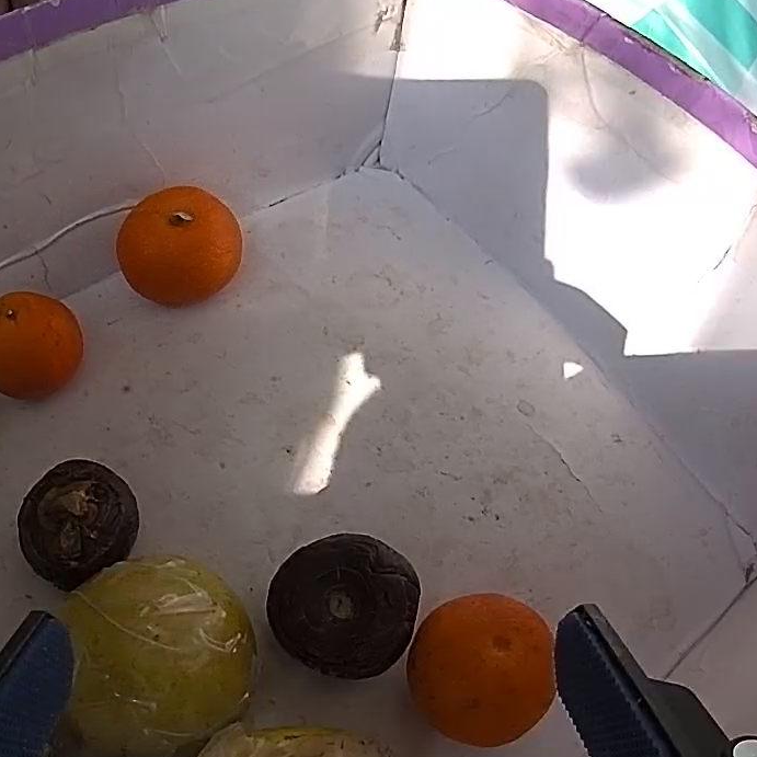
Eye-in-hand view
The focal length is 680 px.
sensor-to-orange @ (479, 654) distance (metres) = 0.159
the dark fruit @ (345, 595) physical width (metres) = 0.041
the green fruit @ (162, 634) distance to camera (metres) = 0.155
